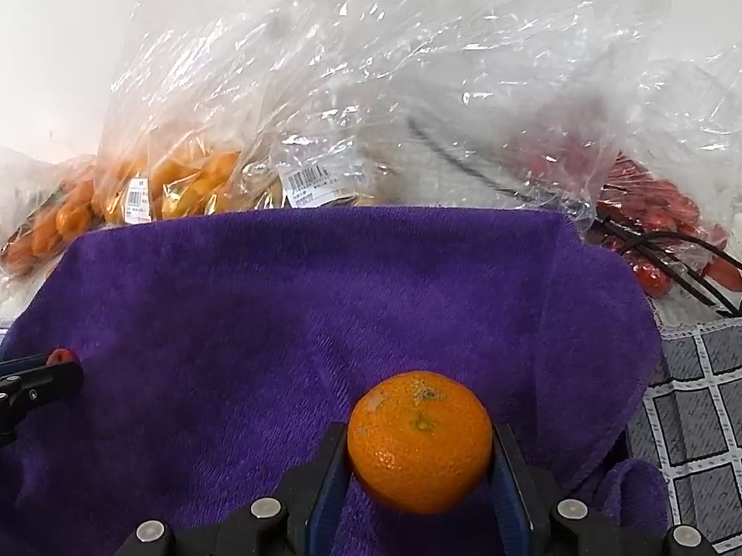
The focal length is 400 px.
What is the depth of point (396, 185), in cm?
20.4
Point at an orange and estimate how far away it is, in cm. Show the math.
Position in the image: (420, 434)
Edges: (347, 442), (491, 442)
Size in the image = 491 - 347 = 144 px
Actual size: about 3.7 cm
Distance = focal length * actual size / size in the image = 400 * 3.7 / 144 = 10.3 cm
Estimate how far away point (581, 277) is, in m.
0.157
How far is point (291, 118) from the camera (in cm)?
20.1
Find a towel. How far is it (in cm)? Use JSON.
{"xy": [220, 339], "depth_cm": 17.9}
